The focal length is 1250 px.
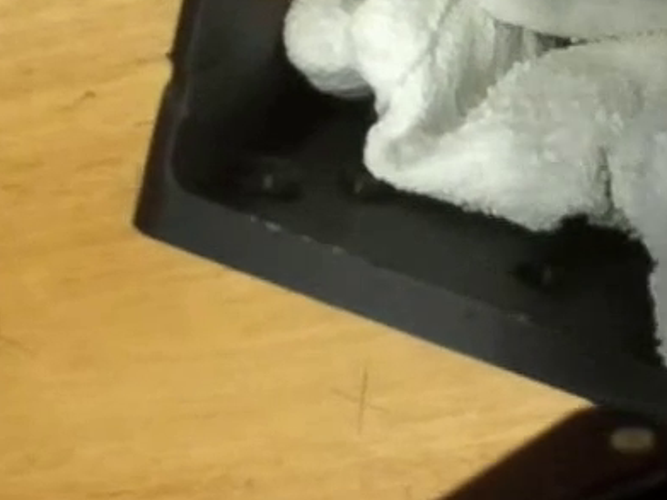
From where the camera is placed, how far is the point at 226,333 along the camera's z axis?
1.250 ft

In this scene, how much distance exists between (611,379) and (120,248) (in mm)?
218

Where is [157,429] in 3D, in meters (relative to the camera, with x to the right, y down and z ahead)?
(-0.050, 0.053, 0.400)

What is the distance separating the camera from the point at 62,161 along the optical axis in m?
0.378

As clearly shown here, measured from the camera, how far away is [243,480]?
15.60 inches

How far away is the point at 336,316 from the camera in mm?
368

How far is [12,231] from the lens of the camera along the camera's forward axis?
1.285 feet

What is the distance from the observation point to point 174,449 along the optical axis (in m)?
0.401

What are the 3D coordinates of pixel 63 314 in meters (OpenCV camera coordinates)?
(-0.076, 0.018, 0.396)

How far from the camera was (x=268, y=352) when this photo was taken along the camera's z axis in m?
0.379

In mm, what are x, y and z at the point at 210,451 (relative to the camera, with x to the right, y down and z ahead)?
(-35, 60, 397)

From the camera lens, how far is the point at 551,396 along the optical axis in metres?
0.354

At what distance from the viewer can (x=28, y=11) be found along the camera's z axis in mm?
366
